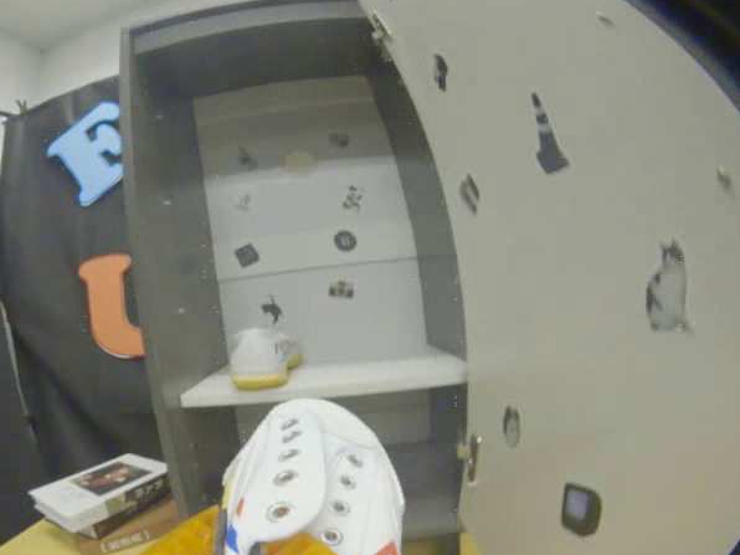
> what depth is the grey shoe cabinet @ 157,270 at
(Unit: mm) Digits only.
421
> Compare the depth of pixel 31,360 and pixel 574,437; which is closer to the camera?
pixel 574,437
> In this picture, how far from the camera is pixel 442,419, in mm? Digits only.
605
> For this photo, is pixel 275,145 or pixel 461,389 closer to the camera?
pixel 461,389
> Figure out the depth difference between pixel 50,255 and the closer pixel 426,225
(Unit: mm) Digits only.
185
